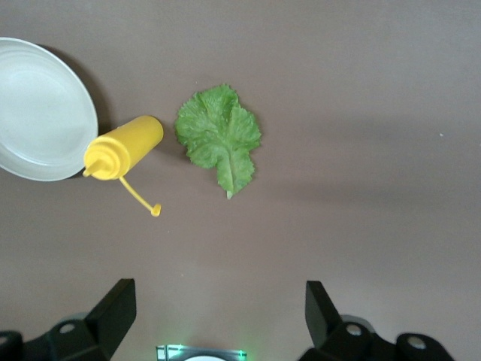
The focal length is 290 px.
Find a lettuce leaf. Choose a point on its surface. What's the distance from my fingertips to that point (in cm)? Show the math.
Where the fingertips would meet: pixel (223, 287), depth: about 16.4 cm
Lettuce leaf: pixel (220, 135), depth: about 41.6 cm
Forward = object depth - fingertip depth = 41.6 - 16.4 = 25.2 cm
Right of the fingertips: about -2.1 cm
Down from the fingertips: about -12.5 cm
Straight-line distance = sqrt(forward^2 + right^2 + down^2) = sqrt(25.2^2 + (-2.1)^2 + (-12.5)^2) = 28.2 cm
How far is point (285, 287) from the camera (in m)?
0.544
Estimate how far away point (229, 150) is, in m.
0.424
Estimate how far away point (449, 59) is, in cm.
38.3
